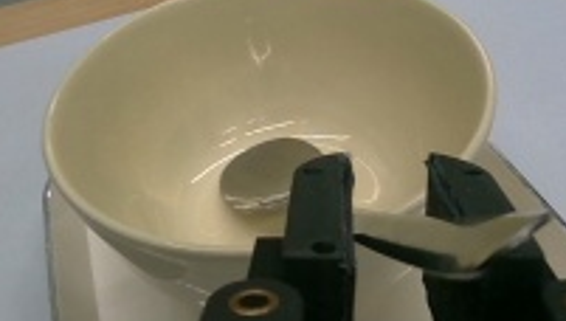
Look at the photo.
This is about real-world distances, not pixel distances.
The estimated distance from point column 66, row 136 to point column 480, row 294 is 12.7 cm.
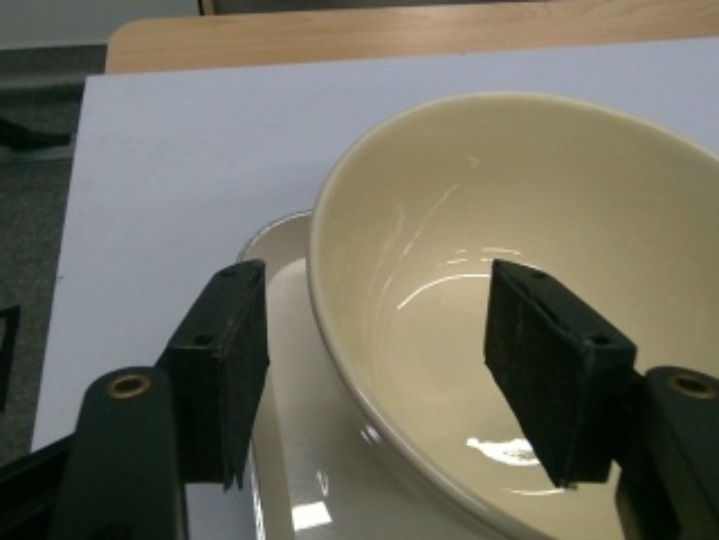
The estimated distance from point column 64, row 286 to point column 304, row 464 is 10.6 cm.
